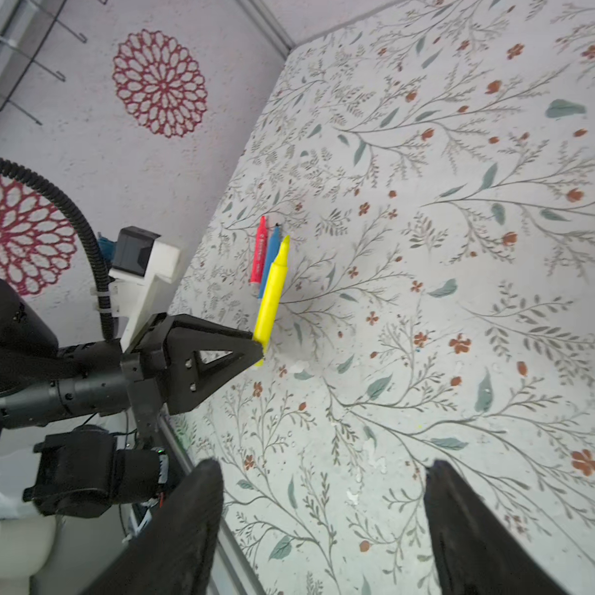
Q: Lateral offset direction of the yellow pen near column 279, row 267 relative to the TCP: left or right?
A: left
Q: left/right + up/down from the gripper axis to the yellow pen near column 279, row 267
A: left: 3.7 centimetres, down: 3.2 centimetres
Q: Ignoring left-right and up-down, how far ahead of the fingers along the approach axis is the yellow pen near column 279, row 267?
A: 21.6 centimetres
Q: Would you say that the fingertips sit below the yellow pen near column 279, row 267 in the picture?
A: yes
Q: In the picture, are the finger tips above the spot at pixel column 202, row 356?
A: no
